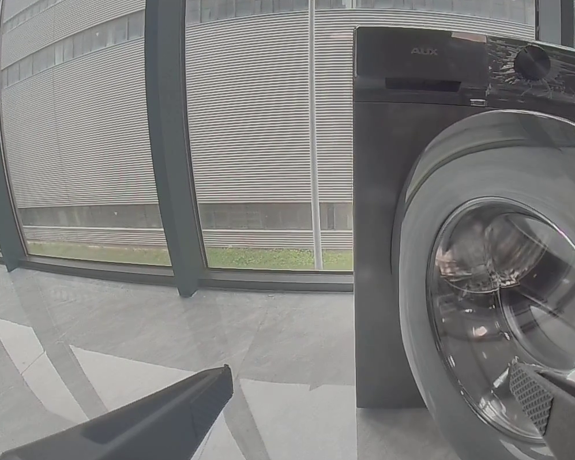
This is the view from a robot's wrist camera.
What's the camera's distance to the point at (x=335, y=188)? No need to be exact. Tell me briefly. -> Close to 1.2 m.
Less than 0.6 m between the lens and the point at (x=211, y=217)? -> No.
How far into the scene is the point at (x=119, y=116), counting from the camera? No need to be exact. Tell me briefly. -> About 1.3 m.
